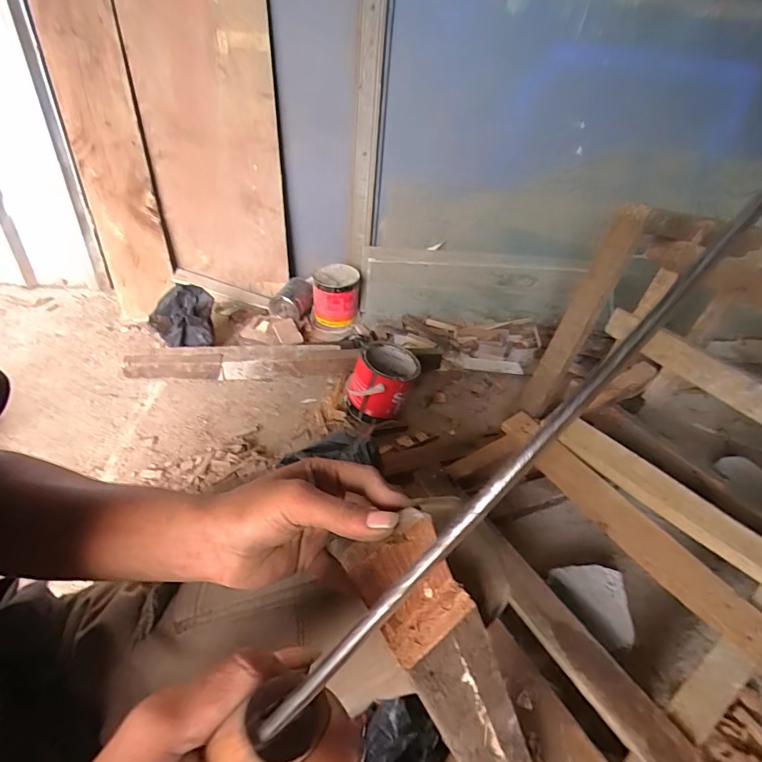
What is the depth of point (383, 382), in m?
1.04
